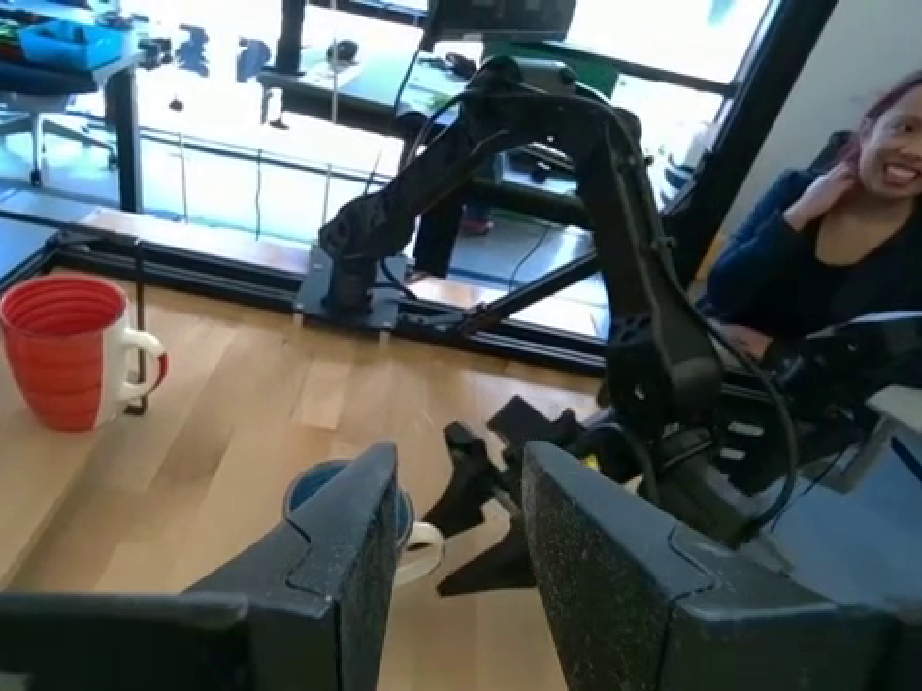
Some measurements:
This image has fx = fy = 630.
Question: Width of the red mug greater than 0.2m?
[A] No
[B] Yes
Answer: A

